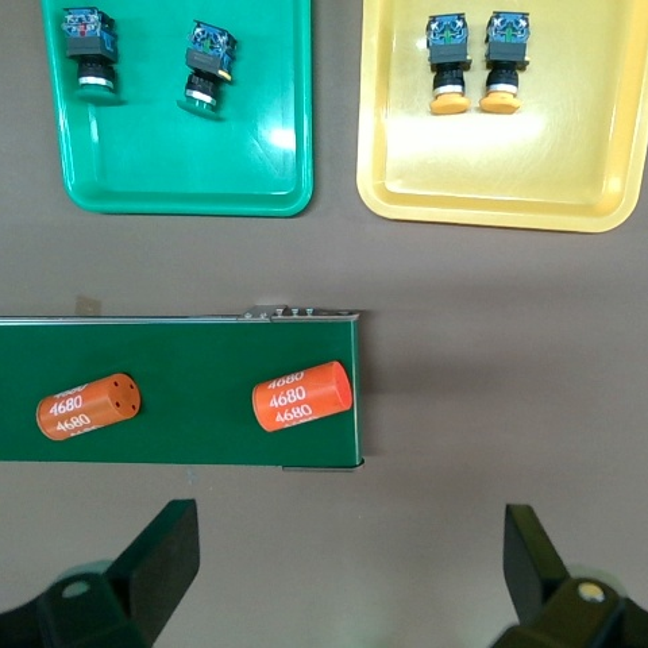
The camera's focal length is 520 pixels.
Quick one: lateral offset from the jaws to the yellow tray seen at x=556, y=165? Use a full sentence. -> Measured left/right from the fingertips, the yellow tray sits 177 mm to the right.
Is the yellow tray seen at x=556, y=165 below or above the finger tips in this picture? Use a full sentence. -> In the picture, the yellow tray seen at x=556, y=165 is above the finger tips.
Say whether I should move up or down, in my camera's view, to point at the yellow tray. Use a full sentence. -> In the gripper's camera frame, the direction toward the yellow tray is up.
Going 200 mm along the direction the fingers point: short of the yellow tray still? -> yes
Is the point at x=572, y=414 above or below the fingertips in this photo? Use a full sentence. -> The point at x=572, y=414 appears above the fingertips in the photo.
